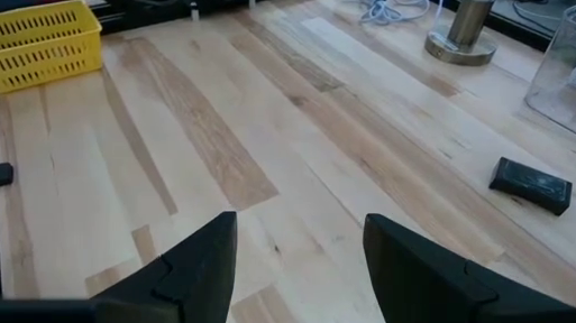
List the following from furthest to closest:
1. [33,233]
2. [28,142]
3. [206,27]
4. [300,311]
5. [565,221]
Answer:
[206,27] → [28,142] → [565,221] → [33,233] → [300,311]

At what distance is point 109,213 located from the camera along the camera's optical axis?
1.017ft

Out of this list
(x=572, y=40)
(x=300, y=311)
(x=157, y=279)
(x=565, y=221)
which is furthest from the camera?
(x=572, y=40)

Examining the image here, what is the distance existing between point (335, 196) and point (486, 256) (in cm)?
13.1

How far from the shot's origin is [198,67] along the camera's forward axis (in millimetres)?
487

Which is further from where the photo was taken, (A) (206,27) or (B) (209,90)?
(A) (206,27)

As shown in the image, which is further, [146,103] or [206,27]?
[206,27]

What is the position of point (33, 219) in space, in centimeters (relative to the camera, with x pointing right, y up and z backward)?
(-22.0, -5.0, -30.0)

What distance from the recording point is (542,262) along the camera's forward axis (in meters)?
0.30

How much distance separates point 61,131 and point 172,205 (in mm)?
172

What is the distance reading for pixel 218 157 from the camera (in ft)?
1.20

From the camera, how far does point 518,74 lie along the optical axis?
0.52m

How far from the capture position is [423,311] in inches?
2.95

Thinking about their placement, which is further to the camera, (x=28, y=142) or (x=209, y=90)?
(x=209, y=90)

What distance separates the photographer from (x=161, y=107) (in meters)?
0.42

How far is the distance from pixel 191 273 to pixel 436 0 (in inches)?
29.62

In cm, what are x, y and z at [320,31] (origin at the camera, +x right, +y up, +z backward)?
(5.0, 20.4, -58.1)

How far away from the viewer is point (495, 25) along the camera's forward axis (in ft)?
2.03

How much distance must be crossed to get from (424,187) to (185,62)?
34.5 centimetres

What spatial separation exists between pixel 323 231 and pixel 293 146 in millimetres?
108

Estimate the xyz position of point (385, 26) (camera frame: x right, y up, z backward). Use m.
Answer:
(0.158, 0.220, -0.605)

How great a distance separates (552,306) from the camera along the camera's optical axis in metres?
0.06

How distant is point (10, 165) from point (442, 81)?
1.675 ft
